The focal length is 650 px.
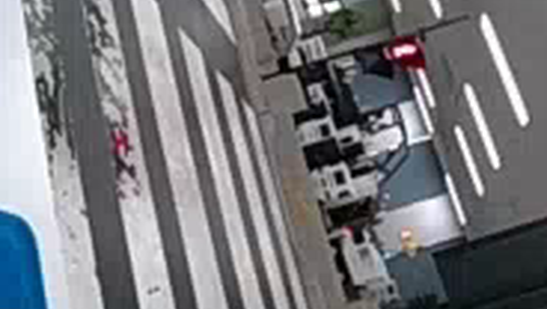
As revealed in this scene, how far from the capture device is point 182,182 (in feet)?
12.395

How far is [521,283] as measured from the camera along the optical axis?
1.599 meters

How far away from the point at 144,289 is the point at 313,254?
4778mm

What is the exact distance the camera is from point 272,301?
5130 mm

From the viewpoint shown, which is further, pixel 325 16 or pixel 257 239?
pixel 325 16

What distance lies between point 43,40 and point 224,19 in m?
4.576

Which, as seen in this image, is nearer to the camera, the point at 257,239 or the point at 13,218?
the point at 13,218

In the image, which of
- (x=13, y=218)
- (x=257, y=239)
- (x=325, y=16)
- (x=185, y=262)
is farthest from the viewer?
(x=325, y=16)

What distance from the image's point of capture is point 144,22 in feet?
13.037

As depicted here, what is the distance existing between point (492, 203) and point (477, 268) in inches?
274.64

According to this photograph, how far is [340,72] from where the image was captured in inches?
305.02

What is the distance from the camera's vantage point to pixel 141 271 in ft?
9.228

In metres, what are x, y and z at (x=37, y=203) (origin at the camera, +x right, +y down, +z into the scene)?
(-0.249, 0.051, 0.674)

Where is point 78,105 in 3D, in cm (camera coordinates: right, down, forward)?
(-82.1, -20.8, 269.0)

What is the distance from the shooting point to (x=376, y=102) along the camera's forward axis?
831.7 cm

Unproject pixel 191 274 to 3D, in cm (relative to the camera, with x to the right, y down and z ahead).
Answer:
(-43.7, 63.6, 344.8)

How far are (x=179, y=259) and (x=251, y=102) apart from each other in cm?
391.2

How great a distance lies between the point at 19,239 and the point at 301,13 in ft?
25.170

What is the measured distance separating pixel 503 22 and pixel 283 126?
263.5cm

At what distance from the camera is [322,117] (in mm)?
8006

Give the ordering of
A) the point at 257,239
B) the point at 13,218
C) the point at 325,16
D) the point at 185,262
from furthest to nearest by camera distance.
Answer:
1. the point at 325,16
2. the point at 257,239
3. the point at 185,262
4. the point at 13,218

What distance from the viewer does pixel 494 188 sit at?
8190mm
